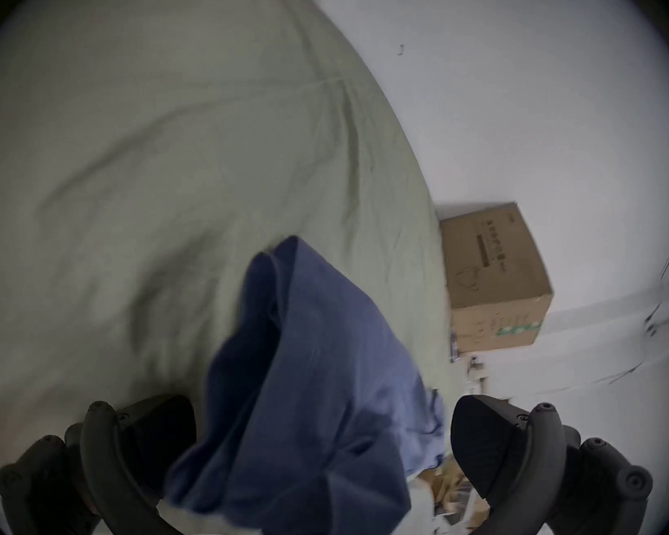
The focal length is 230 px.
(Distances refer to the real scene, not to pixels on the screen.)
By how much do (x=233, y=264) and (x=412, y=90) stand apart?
1.087 metres

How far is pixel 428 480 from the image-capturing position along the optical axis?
36.87 inches

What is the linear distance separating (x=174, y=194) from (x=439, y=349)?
0.682 metres

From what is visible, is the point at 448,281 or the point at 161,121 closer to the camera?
the point at 161,121

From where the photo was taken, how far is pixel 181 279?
0.080 metres

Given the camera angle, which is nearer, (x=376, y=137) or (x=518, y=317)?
(x=376, y=137)

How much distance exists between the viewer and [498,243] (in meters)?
0.962

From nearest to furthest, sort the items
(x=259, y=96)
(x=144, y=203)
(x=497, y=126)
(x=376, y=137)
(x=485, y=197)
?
(x=144, y=203) → (x=259, y=96) → (x=376, y=137) → (x=497, y=126) → (x=485, y=197)

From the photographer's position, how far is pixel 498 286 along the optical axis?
839 millimetres

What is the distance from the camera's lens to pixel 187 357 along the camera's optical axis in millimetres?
76

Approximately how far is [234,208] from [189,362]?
7.7 cm

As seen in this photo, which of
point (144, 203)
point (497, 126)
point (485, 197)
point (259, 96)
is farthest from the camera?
point (485, 197)

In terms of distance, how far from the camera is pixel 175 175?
83 millimetres

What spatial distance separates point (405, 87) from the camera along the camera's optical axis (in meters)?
0.776

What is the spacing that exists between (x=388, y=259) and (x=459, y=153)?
3.301ft

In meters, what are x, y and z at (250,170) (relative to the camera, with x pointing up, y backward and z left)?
(0.058, -0.124, 0.049)

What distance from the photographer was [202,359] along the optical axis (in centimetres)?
8.1

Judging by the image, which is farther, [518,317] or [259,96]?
[518,317]

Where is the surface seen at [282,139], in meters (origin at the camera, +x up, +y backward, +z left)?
(0.097, -0.157, 0.038)

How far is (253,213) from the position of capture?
0.121 metres

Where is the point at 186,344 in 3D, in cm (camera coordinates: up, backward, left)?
(-3.0, -7.7, 5.9)

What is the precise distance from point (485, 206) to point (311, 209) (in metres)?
1.325

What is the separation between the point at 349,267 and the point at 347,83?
14.99 inches
